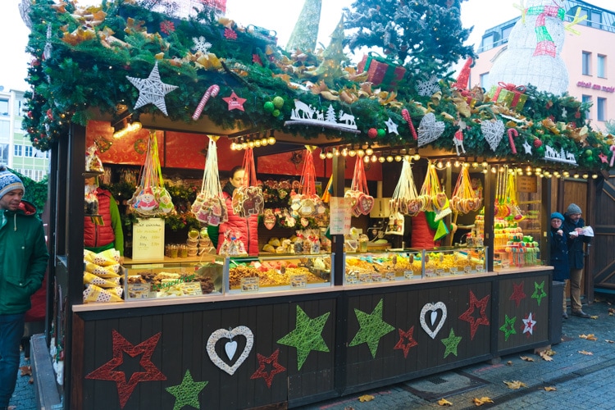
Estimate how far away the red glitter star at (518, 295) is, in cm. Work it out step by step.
Edges: (522, 282), (517, 306)
True size ≈ 36.3 cm
Size in pixels = √((522 − 517)² + (306 − 282)²) = 25 px
Focal length ≈ 460 px
Depth = focal length × true size / size in pixels = 460 × 36.3 / 25 = 667.9 cm
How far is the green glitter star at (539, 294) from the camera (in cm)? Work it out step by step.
Edges: (543, 280), (538, 305)
True size ≈ 38.1 cm
Size in pixels = √((543 − 538)² + (305 − 280)²) = 25 px
Depth = focal length × true size / size in pixels = 460 × 38.1 / 25 = 701.0 cm
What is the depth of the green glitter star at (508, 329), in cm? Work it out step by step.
Edges: (505, 314), (505, 341)
True size ≈ 37.9 cm
Size in pixels = 341 − 314 = 27 px
Depth = focal length × true size / size in pixels = 460 × 37.9 / 27 = 645.7 cm
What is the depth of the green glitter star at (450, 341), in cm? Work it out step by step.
Edges: (451, 328), (451, 355)
True size ≈ 34.4 cm
Size in pixels = 355 − 328 = 27 px
Depth = focal length × true size / size in pixels = 460 × 34.4 / 27 = 586.1 cm
